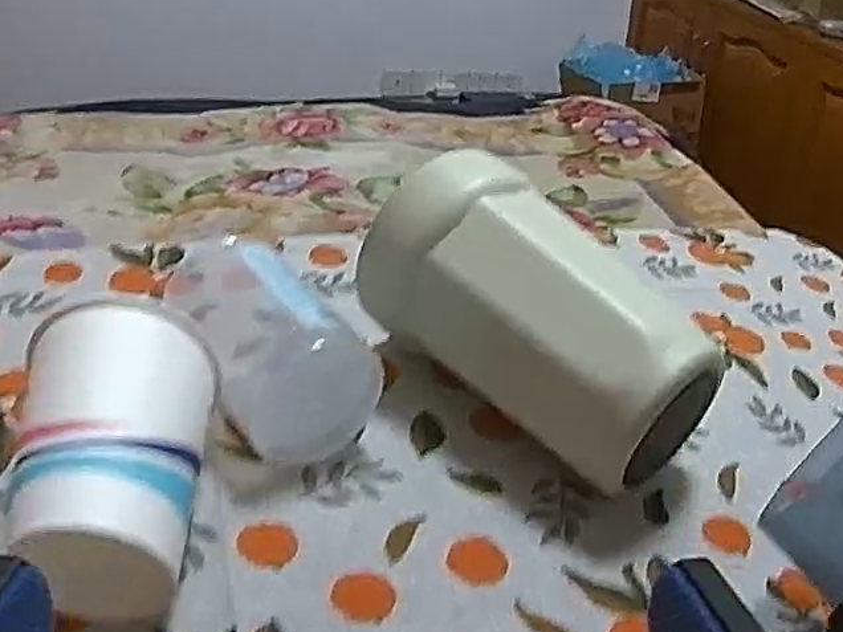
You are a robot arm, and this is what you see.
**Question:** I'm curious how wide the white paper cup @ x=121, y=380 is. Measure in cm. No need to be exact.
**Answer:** 5 cm

